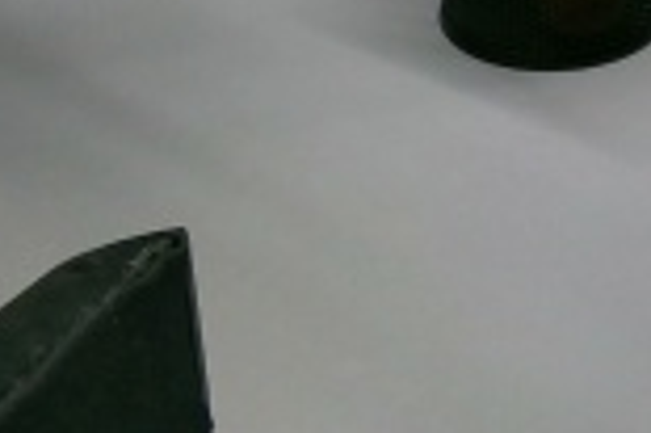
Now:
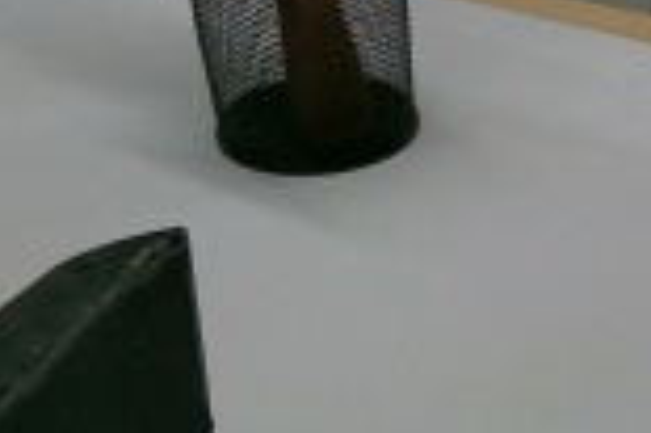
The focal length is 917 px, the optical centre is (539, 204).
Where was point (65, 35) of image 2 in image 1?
out of view
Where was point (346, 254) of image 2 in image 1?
[609, 171]
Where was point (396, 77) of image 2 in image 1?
out of view
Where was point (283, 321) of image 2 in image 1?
[552, 256]
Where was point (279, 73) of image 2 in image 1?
out of view
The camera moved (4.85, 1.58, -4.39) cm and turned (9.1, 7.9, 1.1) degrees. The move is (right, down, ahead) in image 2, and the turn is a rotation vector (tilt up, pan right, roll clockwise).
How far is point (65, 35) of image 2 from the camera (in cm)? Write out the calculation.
In image 1: out of view, so can't triangulate
Estimated depth ≈ 47.1 cm
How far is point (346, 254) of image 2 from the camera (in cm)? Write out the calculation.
In image 1: (609, 171)
Lens distortion: small
Without the rotation = (609, 171) rotated by (-9.1, -7.9, -1.1) degrees = (483, 317)
Parallax in x = 483 - 346 = 137 px
Pixels from centre = 483 - 539 = -56 px
Depth = (focal length · move right - pixels from centre · move ahead) / parallax = (917 · 4.85 - (-56) · (-4.39)) / 137 = (4447.45 - 245.84) / 137 = 4201.61 / 137 = 30.7 cm
